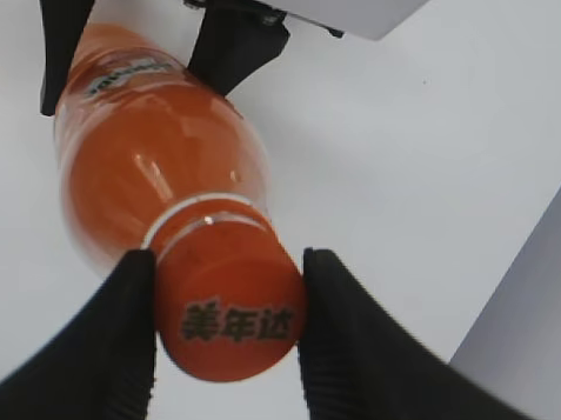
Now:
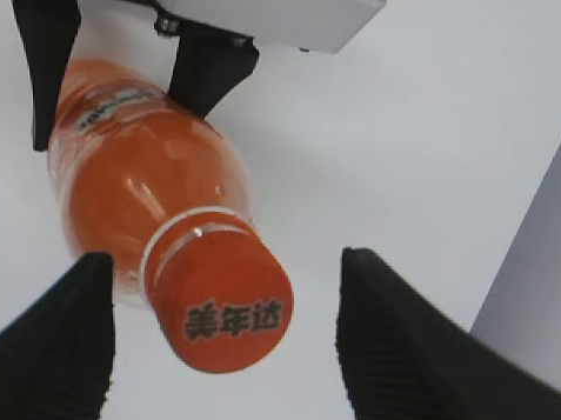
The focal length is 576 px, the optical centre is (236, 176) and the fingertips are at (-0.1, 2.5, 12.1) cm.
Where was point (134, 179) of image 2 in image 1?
[143, 155]
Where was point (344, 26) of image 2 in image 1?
[391, 11]
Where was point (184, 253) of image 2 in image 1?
[190, 242]
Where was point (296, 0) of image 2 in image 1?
out of view
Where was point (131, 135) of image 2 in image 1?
[144, 107]
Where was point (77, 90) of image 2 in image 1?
[91, 54]
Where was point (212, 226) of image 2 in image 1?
[224, 215]
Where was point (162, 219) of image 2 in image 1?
[170, 201]
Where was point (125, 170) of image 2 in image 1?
[134, 143]
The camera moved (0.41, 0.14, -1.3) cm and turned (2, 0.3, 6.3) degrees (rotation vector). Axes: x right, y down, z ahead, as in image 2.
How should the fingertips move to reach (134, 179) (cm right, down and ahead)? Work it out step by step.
Match in image 1: (143, 155)
Lens distortion: small
With the camera's turn undone = (143, 155) rotated by (-2, -0.3, -6.3) degrees = (139, 186)
Shift in y = 186 - 179 = 7 px, too small to triangulate
Depth by eye ≈ 15.1 cm
Right of the camera = (x - centre x) × depth / focal length = (134 - 236) × 15.1 / 576 = -2.7 cm
Down from the camera = (y - centre y) × depth / focal length = (179 - 176) × 15.1 / 576 = 0.1 cm
Offset = (right, down, depth) - fingertips = (-2.7, 0.1, 15.1) - (-0.1, 2.5, 12.1) = (-2.6, -2.4, 3.0) cm
Would closing now pinch that exact spot? no
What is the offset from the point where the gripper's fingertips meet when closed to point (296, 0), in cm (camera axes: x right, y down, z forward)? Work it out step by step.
Match in image 1: out of view, so can't triangulate
Depth by eye ≈ 16.3 cm
Right of the camera = (x - centre x) × depth / focal length = (296 - 236) × 16.3 / 576 = 1.7 cm
Down from the camera = (y - centre y) × depth / focal length = (0 - 176) × 16.3 / 576 = -5.0 cm
Offset = (right, down, depth) - fingertips = (1.7, -5.0, 16.3) - (-0.1, 2.5, 12.1) = (1.8, -7.5, 4.2) cm
Would closing now pinch that exact spot? no
